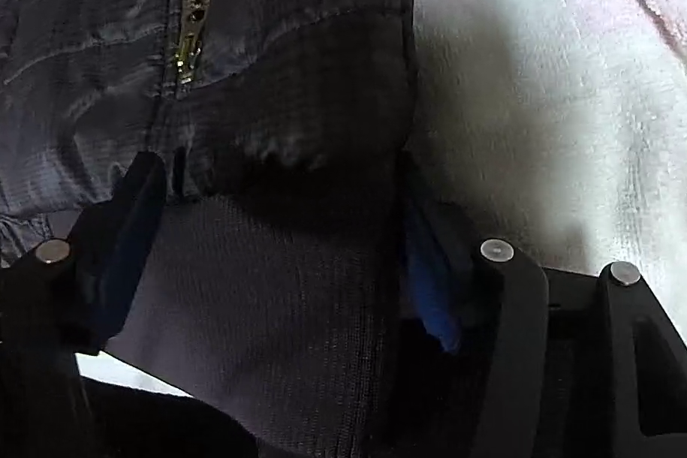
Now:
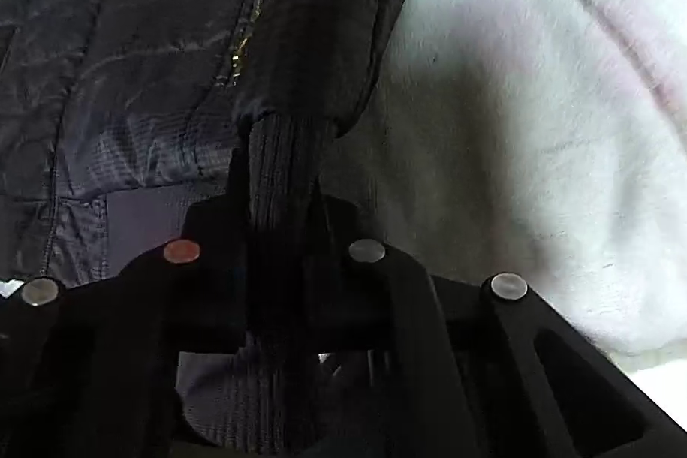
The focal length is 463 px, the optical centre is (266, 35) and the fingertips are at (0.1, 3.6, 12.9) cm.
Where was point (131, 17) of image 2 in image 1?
[49, 9]
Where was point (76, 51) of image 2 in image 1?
[1, 52]
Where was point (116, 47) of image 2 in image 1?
[38, 46]
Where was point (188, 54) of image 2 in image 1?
[112, 48]
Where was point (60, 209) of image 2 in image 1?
out of view
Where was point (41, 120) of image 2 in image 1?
out of view
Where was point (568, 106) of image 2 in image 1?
[544, 50]
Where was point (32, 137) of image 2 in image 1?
out of view
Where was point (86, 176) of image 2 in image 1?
[23, 191]
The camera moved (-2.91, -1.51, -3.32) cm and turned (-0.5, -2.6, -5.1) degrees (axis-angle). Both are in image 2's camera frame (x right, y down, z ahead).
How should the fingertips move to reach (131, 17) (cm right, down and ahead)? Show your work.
In image 1: (49, 9)
Lens distortion: too large to triangulate
Estimated depth ~ 28.2 cm
Right of the camera ~ -8.5 cm
Down from the camera ~ -1.1 cm
Offset = (right, down, depth) - fingertips = (-8.5, -1.1, 28.2) - (0.1, 3.6, 12.9) = (-8.6, -4.7, 15.3) cm
Would closing now pinch that exact spot? no
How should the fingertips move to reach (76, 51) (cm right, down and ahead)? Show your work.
In image 1: (1, 52)
Lens distortion: too large to triangulate
Estimated depth ~ 30.9 cm
Right of the camera ~ -13.5 cm
Down from the camera ~ 1.1 cm
Offset = (right, down, depth) - fingertips = (-13.5, 1.1, 30.9) - (0.1, 3.6, 12.9) = (-13.6, -2.5, 18.0) cm
Would closing now pinch that exact spot? no
